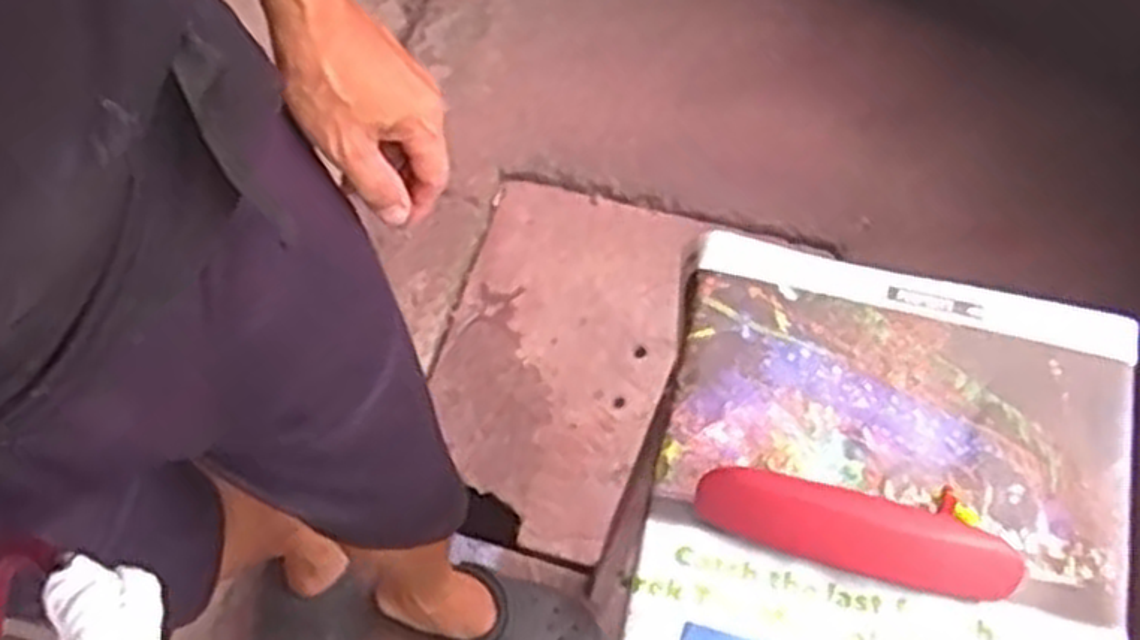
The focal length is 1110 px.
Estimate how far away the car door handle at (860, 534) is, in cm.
57.4
